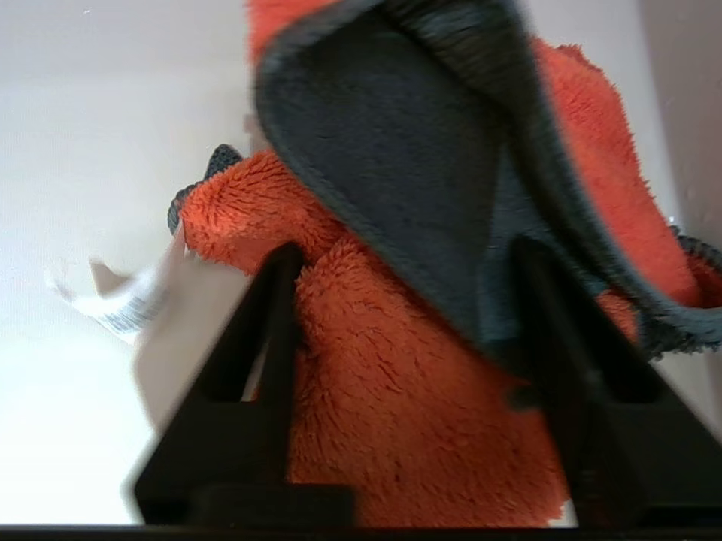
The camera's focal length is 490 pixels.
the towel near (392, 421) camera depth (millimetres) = 105
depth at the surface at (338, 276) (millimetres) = 108
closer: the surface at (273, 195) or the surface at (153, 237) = surface at (273, 195)
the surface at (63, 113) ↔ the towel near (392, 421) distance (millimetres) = 138
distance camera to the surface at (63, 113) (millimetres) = 154
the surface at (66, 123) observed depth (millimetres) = 153
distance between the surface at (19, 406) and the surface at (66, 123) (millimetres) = 87
